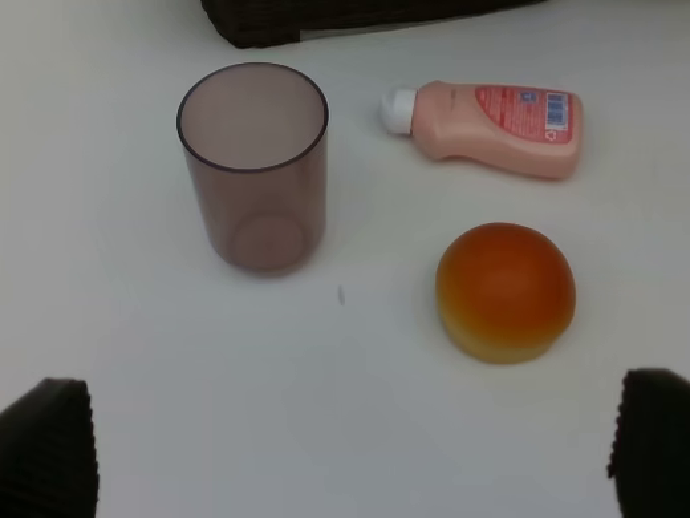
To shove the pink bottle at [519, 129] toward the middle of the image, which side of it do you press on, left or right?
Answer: right
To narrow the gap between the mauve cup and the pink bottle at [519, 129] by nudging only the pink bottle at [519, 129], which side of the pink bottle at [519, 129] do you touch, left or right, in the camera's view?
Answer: right
